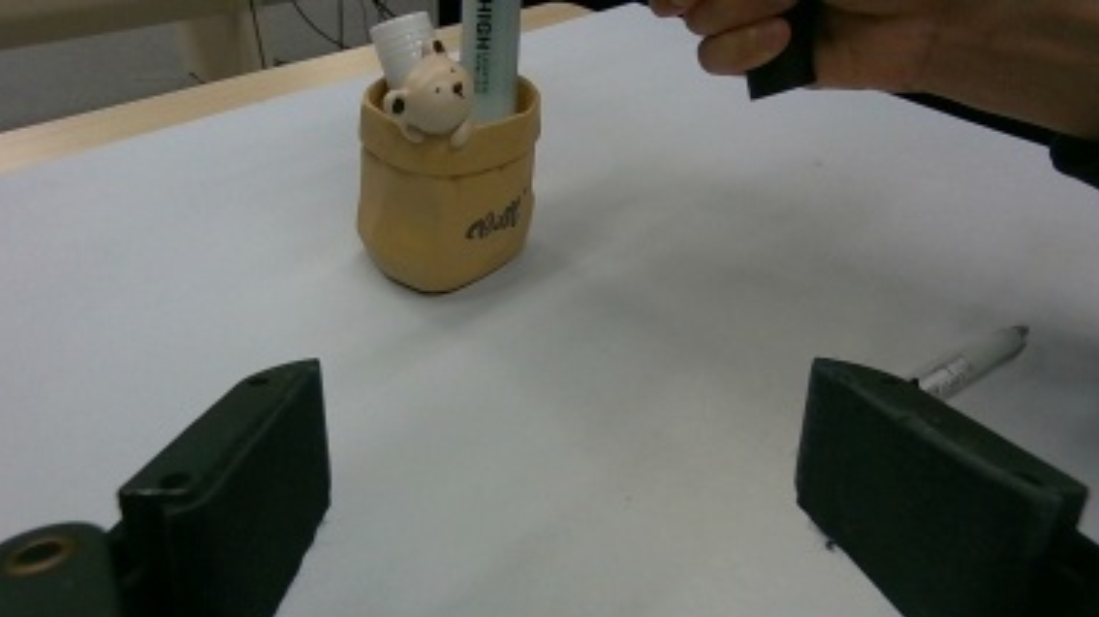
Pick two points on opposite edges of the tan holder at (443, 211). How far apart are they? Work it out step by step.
Real size ≈ 7.4 cm
Edge pixels: (361, 186), (530, 186)
Size in the image = 530 - 361 = 169 px
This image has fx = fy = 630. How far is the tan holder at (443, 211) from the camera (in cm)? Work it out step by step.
Distance from the camera = focal length * real size / size in the image = 630 * 7.4 / 169 = 27.6 cm
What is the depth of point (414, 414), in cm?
24.1
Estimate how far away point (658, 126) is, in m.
0.434
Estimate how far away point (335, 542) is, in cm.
20.2
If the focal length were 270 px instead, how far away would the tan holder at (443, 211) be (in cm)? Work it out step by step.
Distance from the camera = focal length * real size / size in the image = 270 * 7.4 / 169 = 11.8 cm
